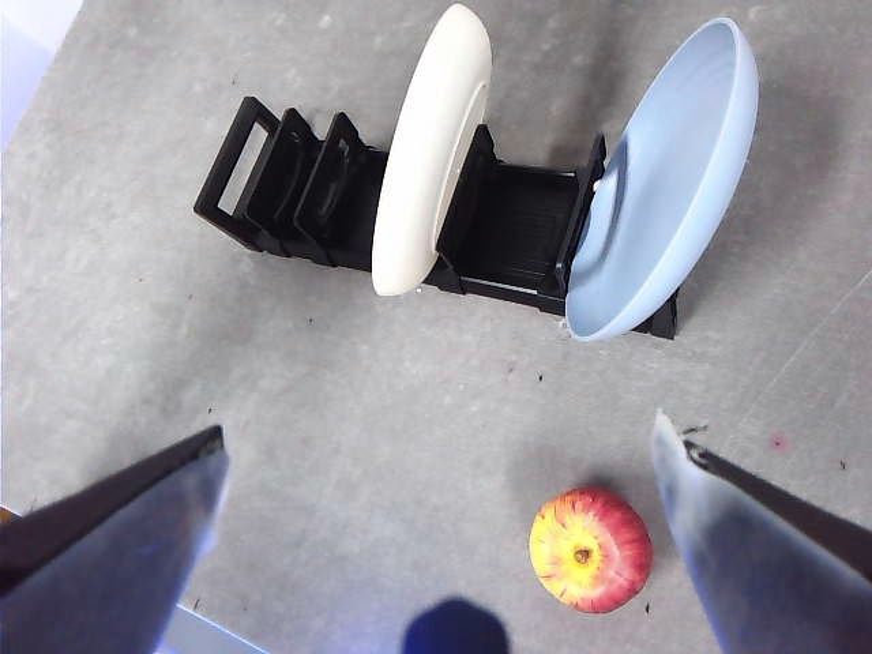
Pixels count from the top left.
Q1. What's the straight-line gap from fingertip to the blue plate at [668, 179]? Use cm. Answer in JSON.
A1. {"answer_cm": 32.1}

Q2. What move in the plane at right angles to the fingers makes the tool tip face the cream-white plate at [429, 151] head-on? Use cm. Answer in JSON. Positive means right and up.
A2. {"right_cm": -0.9, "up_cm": 3.9}

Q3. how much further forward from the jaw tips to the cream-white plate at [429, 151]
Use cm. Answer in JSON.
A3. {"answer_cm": 23.9}

